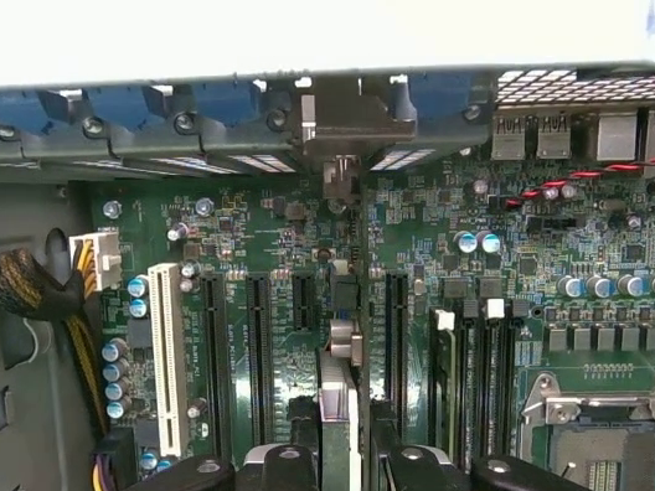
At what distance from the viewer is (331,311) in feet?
0.714

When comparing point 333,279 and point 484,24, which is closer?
point 484,24

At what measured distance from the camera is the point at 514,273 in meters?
0.216

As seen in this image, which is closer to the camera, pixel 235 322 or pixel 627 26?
pixel 627 26

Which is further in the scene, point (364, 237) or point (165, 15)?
point (364, 237)

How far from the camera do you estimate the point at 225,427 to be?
222 millimetres

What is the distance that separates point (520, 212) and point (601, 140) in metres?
0.043

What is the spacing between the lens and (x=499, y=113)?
187mm

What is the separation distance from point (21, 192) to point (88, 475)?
0.431 ft

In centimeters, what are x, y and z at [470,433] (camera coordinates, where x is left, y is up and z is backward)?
(-6.5, -8.6, -22.1)

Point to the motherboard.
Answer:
(516, 265)

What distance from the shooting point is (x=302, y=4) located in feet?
0.205

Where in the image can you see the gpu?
(338, 454)

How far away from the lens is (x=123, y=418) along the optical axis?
0.731 feet

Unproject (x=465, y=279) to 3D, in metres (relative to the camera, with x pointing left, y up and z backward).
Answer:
(-0.060, -0.015, -0.215)

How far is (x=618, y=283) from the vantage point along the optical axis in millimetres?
214

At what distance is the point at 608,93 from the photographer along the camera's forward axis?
0.161 metres

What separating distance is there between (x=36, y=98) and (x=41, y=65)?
3.3 cm

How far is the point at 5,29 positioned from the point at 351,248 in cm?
16.5
